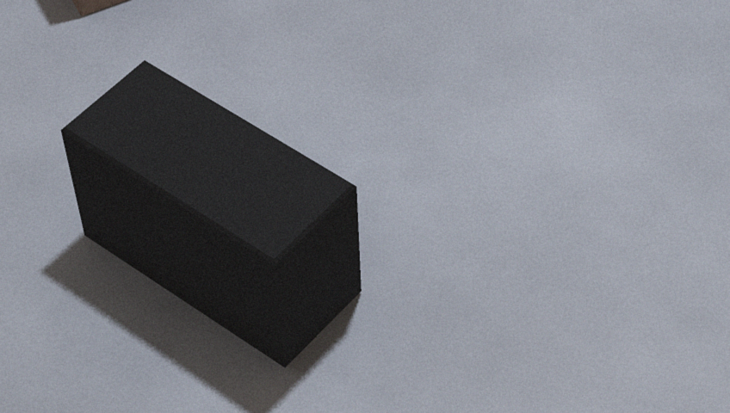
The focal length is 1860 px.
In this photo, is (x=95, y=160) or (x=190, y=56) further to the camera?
(x=190, y=56)

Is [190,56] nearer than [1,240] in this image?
No

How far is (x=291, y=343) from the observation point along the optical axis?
0.42m

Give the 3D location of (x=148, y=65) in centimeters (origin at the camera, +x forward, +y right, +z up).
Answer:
(43.6, -5.1, 3.3)

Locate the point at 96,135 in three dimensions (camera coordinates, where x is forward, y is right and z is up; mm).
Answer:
(422, -61, 16)

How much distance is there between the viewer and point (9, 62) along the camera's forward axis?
49.4cm

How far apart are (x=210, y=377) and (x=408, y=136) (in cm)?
8.7

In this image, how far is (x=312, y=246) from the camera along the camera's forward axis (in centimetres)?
40.8

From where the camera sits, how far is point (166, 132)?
16.61 inches

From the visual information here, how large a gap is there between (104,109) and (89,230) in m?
0.04

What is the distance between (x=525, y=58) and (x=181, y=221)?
0.395 ft

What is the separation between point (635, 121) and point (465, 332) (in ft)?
0.26

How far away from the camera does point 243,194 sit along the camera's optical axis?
40.9cm

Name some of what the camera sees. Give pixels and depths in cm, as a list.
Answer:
- box [216, 211]: 40.7 cm

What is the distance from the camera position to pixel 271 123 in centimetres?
47.7

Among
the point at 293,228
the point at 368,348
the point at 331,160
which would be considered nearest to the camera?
the point at 293,228

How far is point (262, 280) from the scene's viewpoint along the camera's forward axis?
0.41 m

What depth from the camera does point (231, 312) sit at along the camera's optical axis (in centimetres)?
42.7
